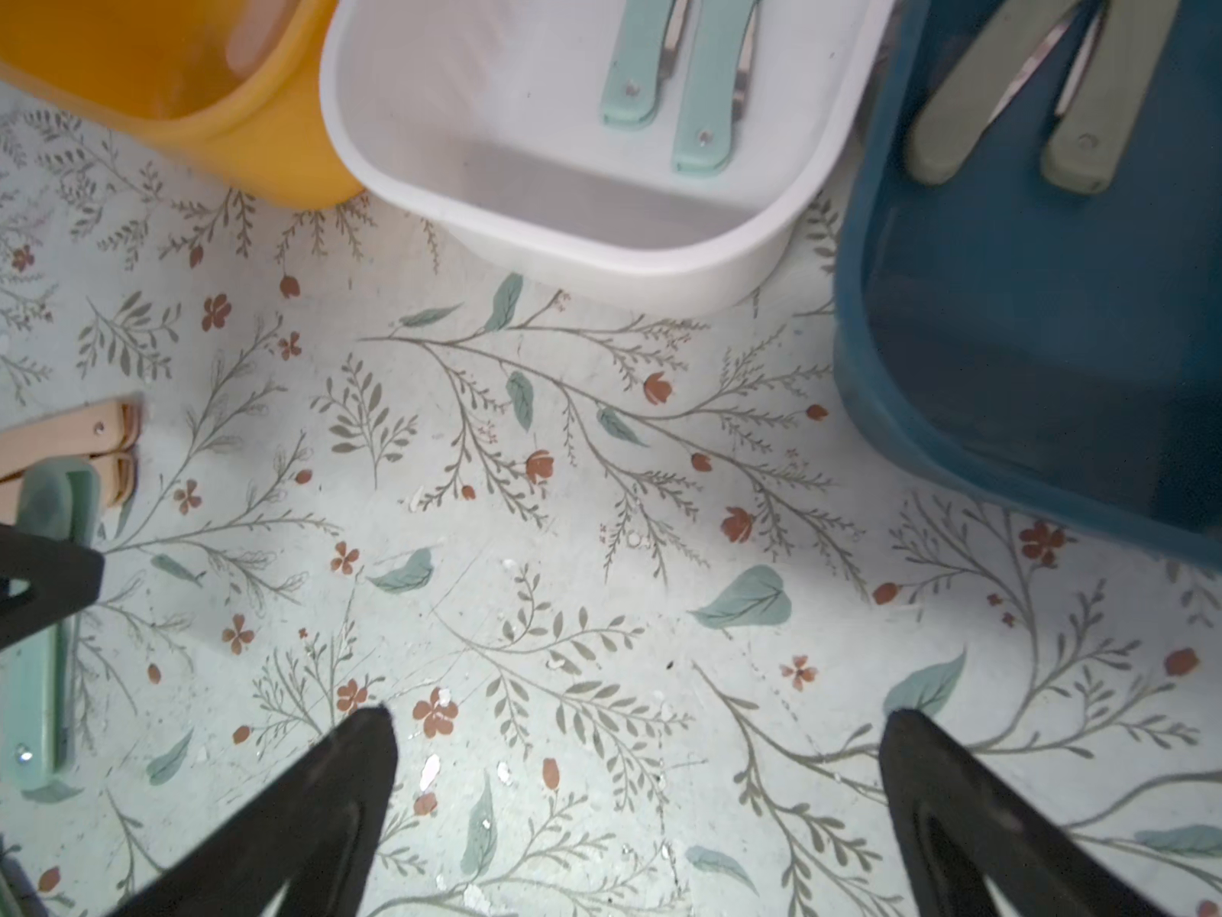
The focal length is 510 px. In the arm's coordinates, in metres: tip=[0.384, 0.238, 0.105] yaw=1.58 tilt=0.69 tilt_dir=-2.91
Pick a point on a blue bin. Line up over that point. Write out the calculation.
Blue bin: pixel (852, 358)
Where the gripper would land: (686, 659)
Gap right in the image ≈ 0.047 m
Gap up in the image ≈ 0.075 m
Image right, in the arm's axes = (cos(yaw), sin(yaw)) = (cos(1.58), sin(1.58)) = (-0.009, 1.000)
Image up, in the arm's axes = (-sin(yaw), cos(yaw)) = (-1.000, -0.009)
Move = gap right × image right + gap up × image up = 0.047 × (-0.009, 1.000) + 0.075 × (-1.000, -0.009) = (-0.075, 0.046) m
Target = tip + move = (0.384, 0.238) + (-0.075, 0.046) = (0.309, 0.284) m
Length of the move = √((-0.075)² + 0.046²) = 0.088 m
Lined up already (within 0.02 m)? 0.088 ≥ 0.02, so no
